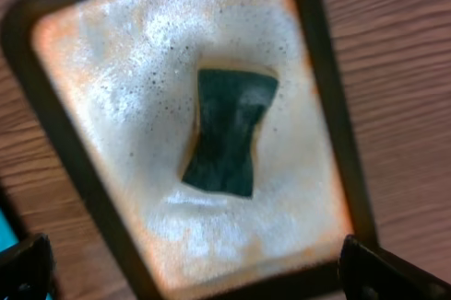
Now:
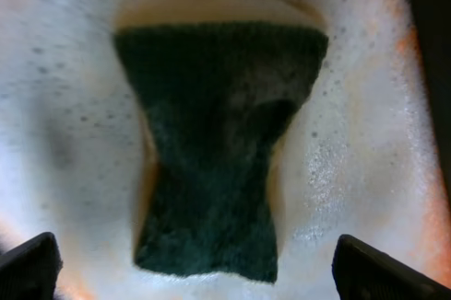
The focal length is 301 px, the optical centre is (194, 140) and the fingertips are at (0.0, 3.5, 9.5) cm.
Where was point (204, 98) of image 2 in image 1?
[227, 101]
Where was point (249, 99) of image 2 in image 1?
[247, 101]
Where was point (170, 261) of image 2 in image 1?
[201, 181]
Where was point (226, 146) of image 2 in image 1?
[236, 121]
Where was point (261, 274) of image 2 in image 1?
[244, 193]
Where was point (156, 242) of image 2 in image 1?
[196, 169]
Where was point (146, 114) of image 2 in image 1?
[200, 107]
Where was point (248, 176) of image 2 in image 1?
[243, 140]
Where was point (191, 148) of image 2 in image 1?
[220, 122]
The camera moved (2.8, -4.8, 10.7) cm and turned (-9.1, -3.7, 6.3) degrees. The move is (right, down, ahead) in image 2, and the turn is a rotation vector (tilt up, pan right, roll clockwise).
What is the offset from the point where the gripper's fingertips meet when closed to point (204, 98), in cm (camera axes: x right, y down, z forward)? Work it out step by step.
Match in image 1: (227, 101)
Lens distortion: small
With the camera's turn undone = (227, 101) rotated by (9.1, 3.7, -6.3) degrees = (241, 46)
Disparity in y = 46 - 98 = -52 px
Pixels from centre = 46 - 140 = -94 px
Depth = (focal length * move down - pixels from centre * move ahead) / disparity = (301 * (-4.8) - (-94) * 10.7) / (-52) = (-1444.8 - (-1005.8)) / (-52) = -439 / (-52) = 8.4 cm
Right of the camera = (x - centre x) * depth / focal length = (204 - 194) * 8.4 / 301 = 0.3 cm
Down from the camera = (y - centre y) * depth / focal length = (98 - 140) * 8.4 / 301 = -1.2 cm
From the fingertips = (right, down, depth) - fingertips = (0.3, -1.2, 8.4) - (0.0, 3.5, 9.5) = (0.3, -4.7, -1.1) cm
Between the fingers? no
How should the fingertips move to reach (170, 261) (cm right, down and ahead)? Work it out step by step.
Match in image 1: (201, 181)
Lens distortion: small
With the camera's turn undone = (201, 181) rotated by (9.1, 3.7, -6.3) degrees = (222, 131)
Disparity in y = 131 - 261 = -130 px
Pixels from centre = 131 - 140 = -9 px
Depth = (focal length * move down - pixels from centre * move ahead) / disparity = (301 * (-4.8) - (-9) * 10.7) / (-130) = (-1444.8 - (-96.3)) / (-130) = -1348.5 / (-130) = 10.4 cm
Right of the camera = (x - centre x) * depth / focal length = (170 - 194) * 10.4 / 301 = -0.8 cm
Down from the camera = (y - centre y) * depth / focal length = (261 - 140) * 10.4 / 301 = 4.2 cm
From the fingertips = (right, down, depth) - fingertips = (-0.8, 4.2, 10.4) - (0.0, 3.5, 9.5) = (-0.8, 0.7, 0.9) cm
Between the fingers? yes
